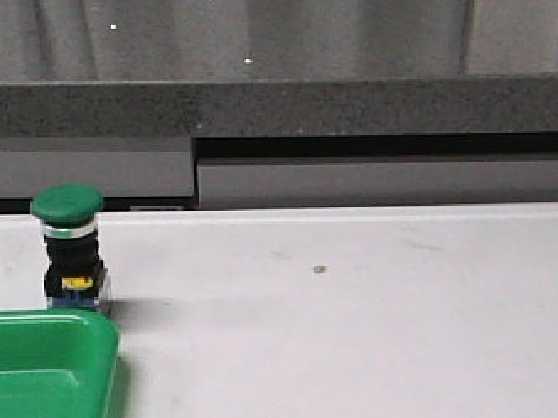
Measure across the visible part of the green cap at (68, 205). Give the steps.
True span ≈ 3.6 cm
Edges: (31, 205), (101, 205)
Span in pixels = 101 - 31 = 70 px
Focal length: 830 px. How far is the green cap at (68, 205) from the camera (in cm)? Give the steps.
Distance from the camera = focal length · true span / span in pixels = 830 · 3.6 / 70 = 42.7 cm
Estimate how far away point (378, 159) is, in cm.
59.6
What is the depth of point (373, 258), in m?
0.534
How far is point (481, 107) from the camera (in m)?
0.561
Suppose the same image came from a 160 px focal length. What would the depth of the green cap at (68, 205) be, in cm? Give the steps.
Distance from the camera = focal length · true span / span in pixels = 160 · 3.6 / 70 = 8.2 cm
